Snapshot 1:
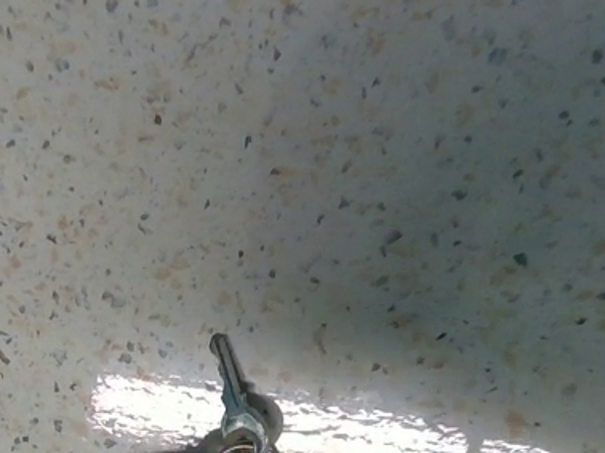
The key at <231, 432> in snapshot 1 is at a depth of 14 cm.
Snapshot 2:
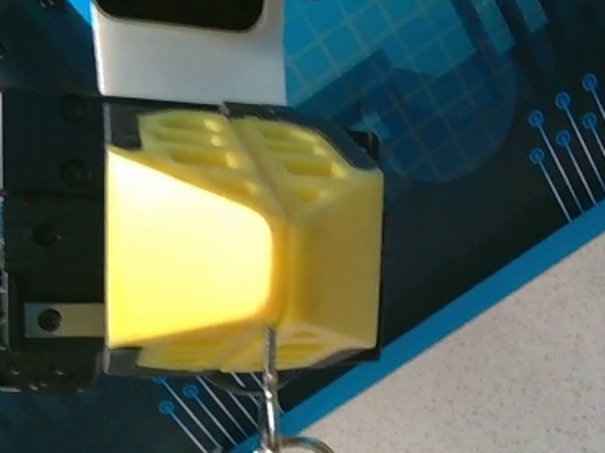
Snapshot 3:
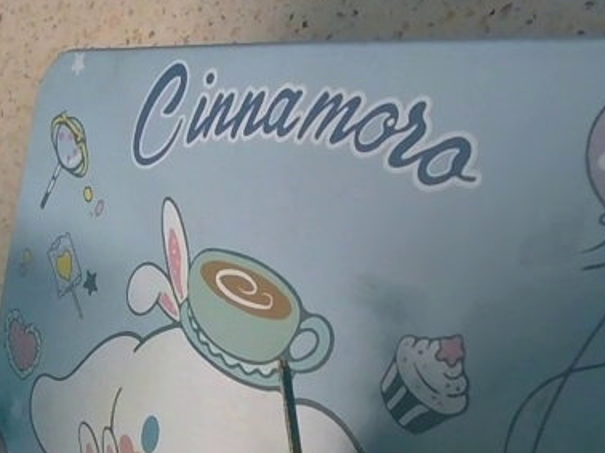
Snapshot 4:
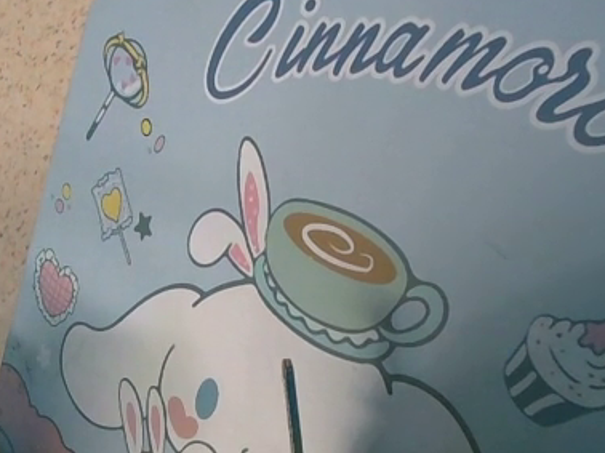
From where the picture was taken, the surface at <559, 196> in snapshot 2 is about 77 cm away.
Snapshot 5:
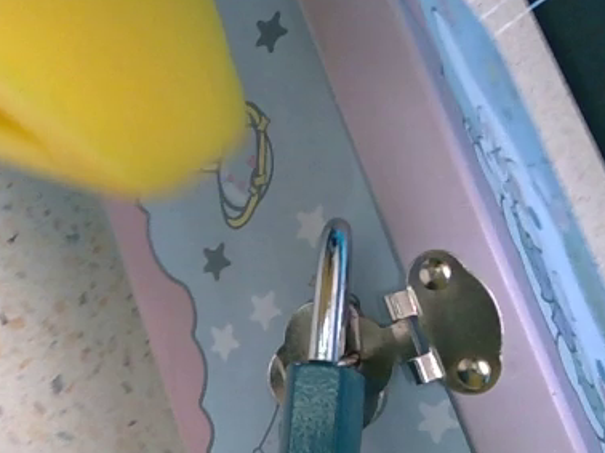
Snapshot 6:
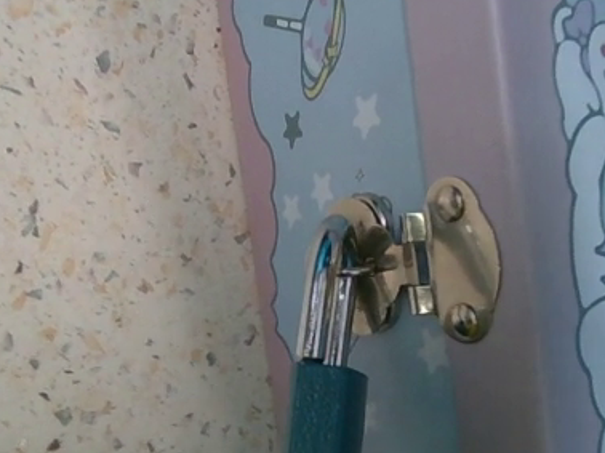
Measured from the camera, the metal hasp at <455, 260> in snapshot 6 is 9 cm away.
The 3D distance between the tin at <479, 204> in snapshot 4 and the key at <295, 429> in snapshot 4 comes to 5 cm.
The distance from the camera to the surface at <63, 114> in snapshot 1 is 15 cm.
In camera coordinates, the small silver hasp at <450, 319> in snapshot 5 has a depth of 10 cm.
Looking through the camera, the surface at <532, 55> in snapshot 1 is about 12 cm away.
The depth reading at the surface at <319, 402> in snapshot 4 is 10 cm.
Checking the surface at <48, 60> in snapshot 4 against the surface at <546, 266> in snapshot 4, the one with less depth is the surface at <546, 266> in snapshot 4.
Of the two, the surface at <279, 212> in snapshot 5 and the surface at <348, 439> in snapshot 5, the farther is the surface at <279, 212> in snapshot 5.
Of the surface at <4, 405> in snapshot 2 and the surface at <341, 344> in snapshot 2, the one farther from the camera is the surface at <4, 405> in snapshot 2.
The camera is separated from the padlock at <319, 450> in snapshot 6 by 8 cm.
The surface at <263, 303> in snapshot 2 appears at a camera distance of 9 cm.
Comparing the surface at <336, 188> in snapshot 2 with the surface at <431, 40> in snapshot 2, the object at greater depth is the surface at <431, 40> in snapshot 2.
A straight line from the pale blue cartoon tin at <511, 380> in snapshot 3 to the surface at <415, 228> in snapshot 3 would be 3 cm long.
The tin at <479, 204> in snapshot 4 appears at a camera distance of 9 cm.
